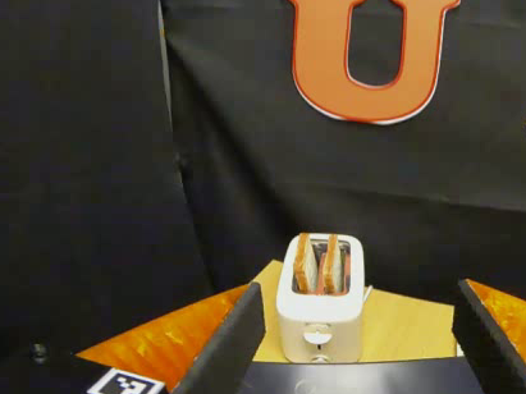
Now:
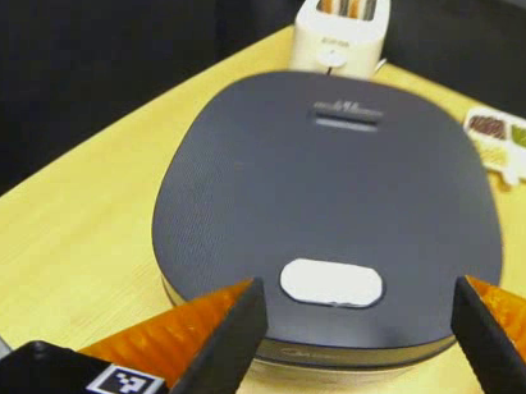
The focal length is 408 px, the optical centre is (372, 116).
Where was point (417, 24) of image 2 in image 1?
[395, 242]
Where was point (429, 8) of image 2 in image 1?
[404, 223]
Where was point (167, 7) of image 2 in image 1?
[146, 242]
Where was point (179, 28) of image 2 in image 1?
[164, 259]
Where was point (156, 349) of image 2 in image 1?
on the gripper
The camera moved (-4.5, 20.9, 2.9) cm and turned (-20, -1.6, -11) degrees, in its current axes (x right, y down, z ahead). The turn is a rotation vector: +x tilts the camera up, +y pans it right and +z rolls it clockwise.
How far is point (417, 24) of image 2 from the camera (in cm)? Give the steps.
Match in image 1: (395, 242)
Lens distortion: too large to triangulate
Depth ~ 78.2 cm
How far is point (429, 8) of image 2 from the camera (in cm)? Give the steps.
Match in image 1: (404, 223)
Lens distortion: too large to triangulate
Depth ~ 75.9 cm
